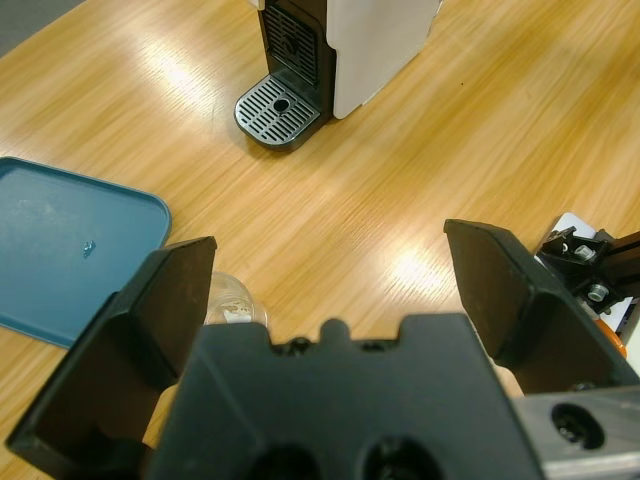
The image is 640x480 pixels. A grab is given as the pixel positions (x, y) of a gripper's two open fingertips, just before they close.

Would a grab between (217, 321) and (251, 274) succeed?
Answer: Yes

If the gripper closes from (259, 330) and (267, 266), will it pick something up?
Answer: No

